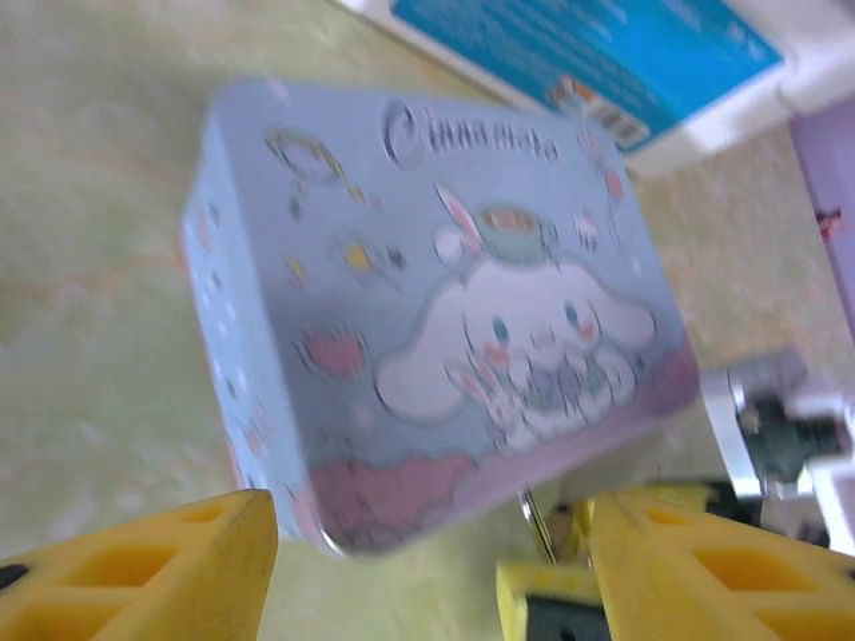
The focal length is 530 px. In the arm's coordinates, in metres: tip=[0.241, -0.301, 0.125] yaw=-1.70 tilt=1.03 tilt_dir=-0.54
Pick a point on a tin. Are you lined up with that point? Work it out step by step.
Tin: pixel (428, 307)
Spot straight below the gripper: (344, 495)
Offset right in the image ≈ 0.021 m
Offset up in the image ≈ 0.053 m
Image right, in the arm's axes = (cos(yaw), sin(yaw)) = (cos(-1.70), sin(-1.70)) = (-0.129, -0.992)
Image up, in the arm's axes = (-sin(yaw), cos(yaw)) = (0.992, -0.129)
Move = offset right × image right + offset up × image up = 0.021 × (-0.129, -0.992) + 0.053 × (0.992, -0.129) = (0.050, -0.028) m
Goal = tip + move = (0.241, -0.301) + (0.050, -0.028) = (0.291, -0.329) m
Length of the move = √(0.050² + (-0.028)²) = 0.057 m
Lined up (within 0.02 m)? 0.057 ≥ 0.02, so no
